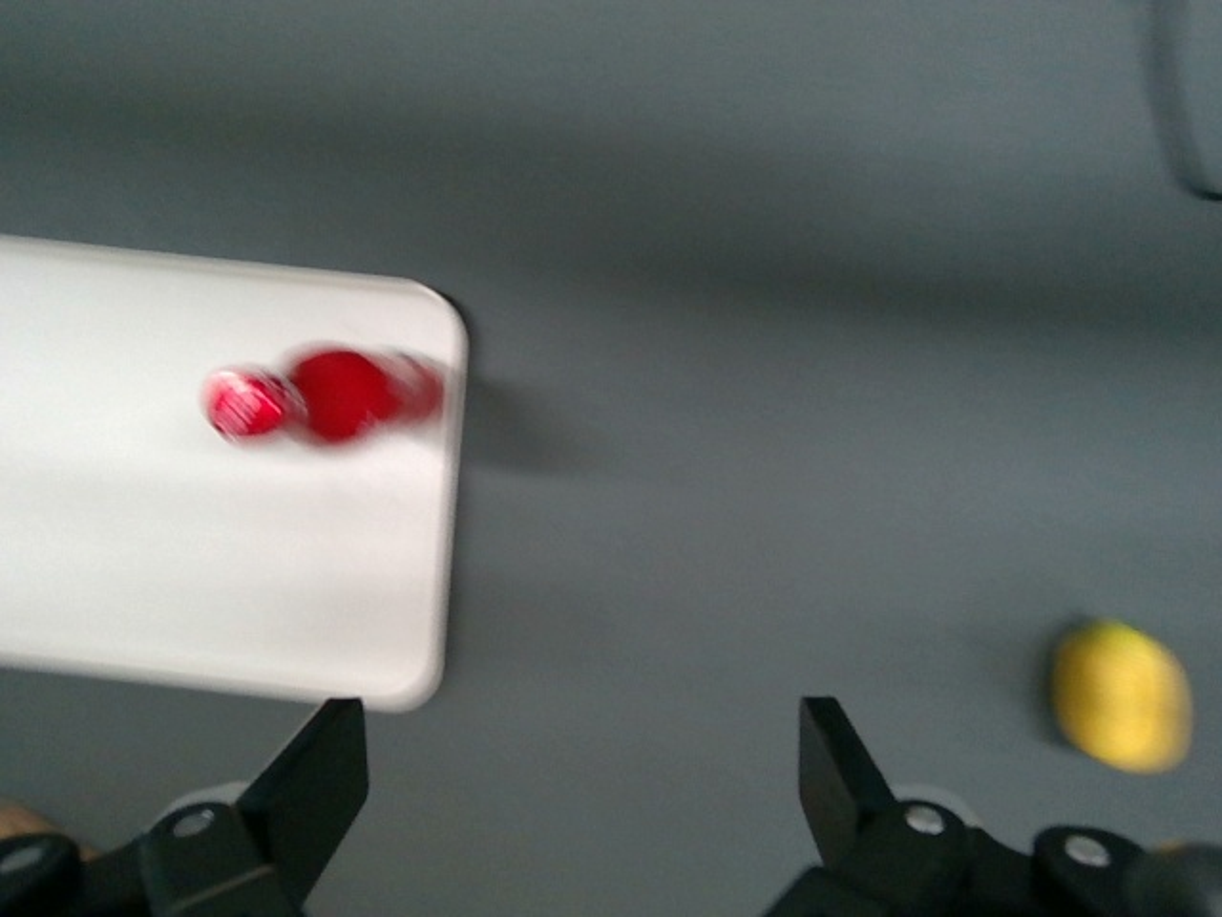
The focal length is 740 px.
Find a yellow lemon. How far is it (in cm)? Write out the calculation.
Location: (1121, 694)
Edges: (1117, 621), (1117, 770)
Size in the image = 770 - 621 = 149 px
Physical size ≈ 8.9 cm
Distance from the camera = focal length × physical size / size in the image = 740 × 8.9 / 149 = 44.2 cm
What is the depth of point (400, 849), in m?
0.49
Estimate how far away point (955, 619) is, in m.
0.47
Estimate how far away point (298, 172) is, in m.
0.44
